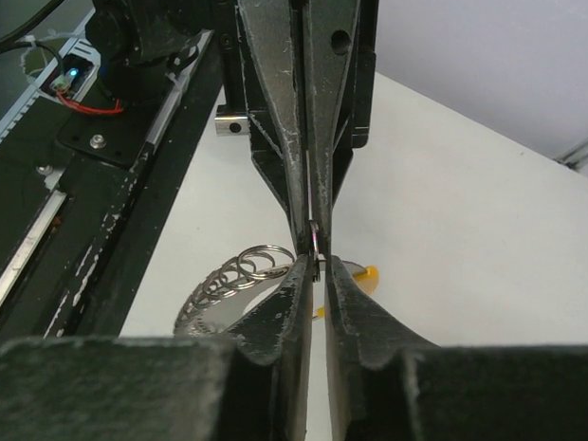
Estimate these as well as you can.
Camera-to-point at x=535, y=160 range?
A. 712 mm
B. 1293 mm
A.
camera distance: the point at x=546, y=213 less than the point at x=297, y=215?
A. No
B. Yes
A.
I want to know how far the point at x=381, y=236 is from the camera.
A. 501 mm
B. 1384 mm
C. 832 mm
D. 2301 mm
A.
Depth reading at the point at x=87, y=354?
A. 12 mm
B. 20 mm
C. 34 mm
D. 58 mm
C.
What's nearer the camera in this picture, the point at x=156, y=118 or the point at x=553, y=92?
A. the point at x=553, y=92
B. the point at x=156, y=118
B.
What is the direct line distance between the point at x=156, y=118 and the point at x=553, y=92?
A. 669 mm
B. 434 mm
A.
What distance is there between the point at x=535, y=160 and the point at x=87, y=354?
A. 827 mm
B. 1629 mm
A.
